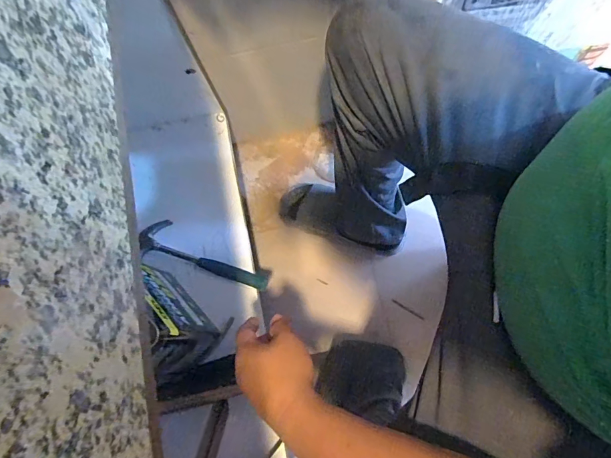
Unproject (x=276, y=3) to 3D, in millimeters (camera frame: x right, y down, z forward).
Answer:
(-43, -344, 592)

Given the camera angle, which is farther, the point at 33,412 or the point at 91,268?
the point at 91,268

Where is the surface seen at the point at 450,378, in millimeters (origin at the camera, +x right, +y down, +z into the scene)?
(142, 146, 364)

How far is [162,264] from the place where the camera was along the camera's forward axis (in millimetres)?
718

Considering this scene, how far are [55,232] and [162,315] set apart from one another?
0.366 meters

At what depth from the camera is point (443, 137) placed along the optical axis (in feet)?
1.306

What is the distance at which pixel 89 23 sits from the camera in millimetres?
228

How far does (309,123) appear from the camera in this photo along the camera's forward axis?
0.934 m

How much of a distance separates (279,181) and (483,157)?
0.596 metres

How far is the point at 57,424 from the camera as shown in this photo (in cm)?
13.4

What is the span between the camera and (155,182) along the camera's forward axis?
0.761 m

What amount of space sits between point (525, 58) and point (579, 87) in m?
0.064

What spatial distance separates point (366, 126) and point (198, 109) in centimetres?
41.6

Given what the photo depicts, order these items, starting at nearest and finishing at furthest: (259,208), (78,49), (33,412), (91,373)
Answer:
(33,412) < (91,373) < (78,49) < (259,208)

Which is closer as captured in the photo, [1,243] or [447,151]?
[1,243]

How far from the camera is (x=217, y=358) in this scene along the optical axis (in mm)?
614

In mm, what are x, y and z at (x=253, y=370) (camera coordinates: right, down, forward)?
(-50, 140, 386)

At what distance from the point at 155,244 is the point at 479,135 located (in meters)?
0.570

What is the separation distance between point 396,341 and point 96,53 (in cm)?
73.6

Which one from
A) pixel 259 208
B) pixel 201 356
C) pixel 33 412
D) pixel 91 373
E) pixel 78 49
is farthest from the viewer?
pixel 259 208

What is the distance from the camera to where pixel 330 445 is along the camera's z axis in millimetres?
317

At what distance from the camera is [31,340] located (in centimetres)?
13.2

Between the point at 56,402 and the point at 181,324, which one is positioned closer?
the point at 56,402
